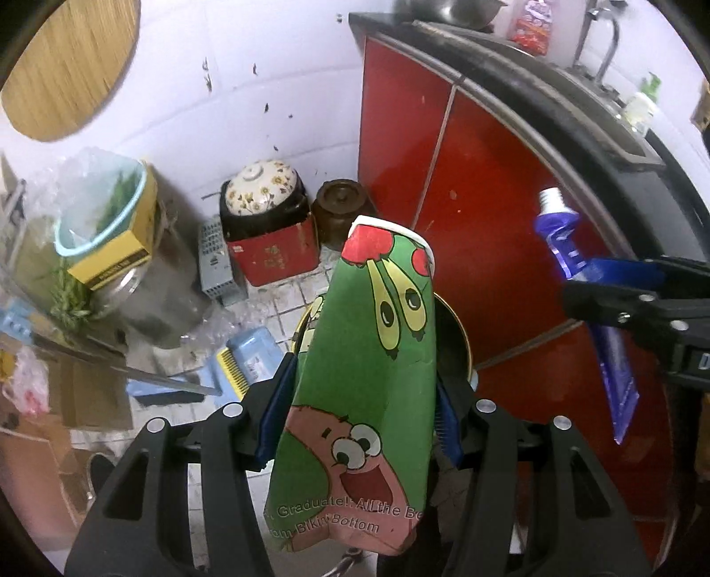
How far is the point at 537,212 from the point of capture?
0.995ft

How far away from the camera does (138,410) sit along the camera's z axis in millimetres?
702

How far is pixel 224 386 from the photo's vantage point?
694mm

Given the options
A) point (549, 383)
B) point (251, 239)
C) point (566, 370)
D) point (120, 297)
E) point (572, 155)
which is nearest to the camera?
point (572, 155)

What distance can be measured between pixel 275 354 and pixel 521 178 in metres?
0.774

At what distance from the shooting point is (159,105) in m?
0.454

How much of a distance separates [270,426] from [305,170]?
942mm

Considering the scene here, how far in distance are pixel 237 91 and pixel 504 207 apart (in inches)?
27.52

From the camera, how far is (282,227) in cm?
72.1

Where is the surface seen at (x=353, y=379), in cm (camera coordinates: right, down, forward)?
(-0.1, 2.9, 8.5)

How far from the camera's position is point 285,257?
2.741 feet

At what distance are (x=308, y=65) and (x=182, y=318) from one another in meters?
0.854

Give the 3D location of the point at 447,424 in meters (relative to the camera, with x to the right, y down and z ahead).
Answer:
(0.030, 0.044, 0.078)

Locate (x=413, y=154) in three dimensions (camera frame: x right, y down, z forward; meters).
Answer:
(0.134, -0.308, 0.564)

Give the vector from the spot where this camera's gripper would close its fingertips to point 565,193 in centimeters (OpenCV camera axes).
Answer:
(25.3, -14.9, 11.2)

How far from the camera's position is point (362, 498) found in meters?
0.068

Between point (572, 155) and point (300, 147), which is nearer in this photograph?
point (572, 155)

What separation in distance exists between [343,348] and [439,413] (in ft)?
0.138

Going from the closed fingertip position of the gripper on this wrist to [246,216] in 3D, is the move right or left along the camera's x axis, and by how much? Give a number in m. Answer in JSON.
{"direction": "left", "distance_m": 0.296}

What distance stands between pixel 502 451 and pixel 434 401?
35 millimetres

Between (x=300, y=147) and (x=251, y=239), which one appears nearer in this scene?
(x=251, y=239)

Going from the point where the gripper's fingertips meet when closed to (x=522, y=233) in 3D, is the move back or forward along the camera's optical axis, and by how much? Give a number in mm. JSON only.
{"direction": "forward", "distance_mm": 217}

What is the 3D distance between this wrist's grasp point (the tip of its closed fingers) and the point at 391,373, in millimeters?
43

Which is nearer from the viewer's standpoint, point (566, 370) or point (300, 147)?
point (566, 370)

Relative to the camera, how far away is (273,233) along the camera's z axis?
721 mm

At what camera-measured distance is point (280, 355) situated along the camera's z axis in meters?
0.803

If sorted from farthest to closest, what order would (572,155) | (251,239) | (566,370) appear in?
1. (251,239)
2. (566,370)
3. (572,155)
